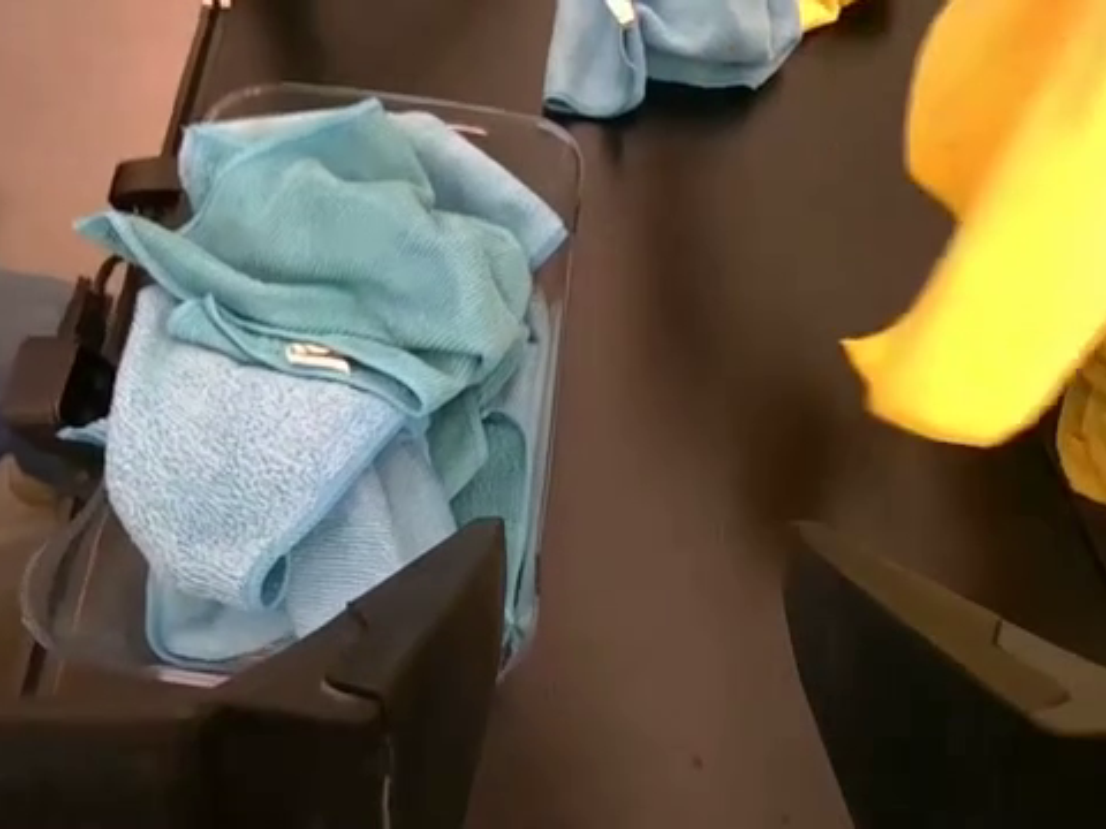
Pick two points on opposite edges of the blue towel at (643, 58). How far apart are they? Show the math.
Real span ≈ 15.5 cm
Edges: (549, 58), (784, 58)
Apparent span = 784 - 549 = 235 px
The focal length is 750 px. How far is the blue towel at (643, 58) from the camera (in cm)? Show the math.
Distance from the camera = focal length · real span / apparent span = 750 · 15.5 / 235 = 49.5 cm
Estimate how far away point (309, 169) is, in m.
0.296
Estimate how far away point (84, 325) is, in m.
0.366
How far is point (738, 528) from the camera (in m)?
0.382
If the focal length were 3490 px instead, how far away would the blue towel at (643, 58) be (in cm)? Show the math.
Distance from the camera = focal length · real span / apparent span = 3490 · 15.5 / 235 = 230.2 cm
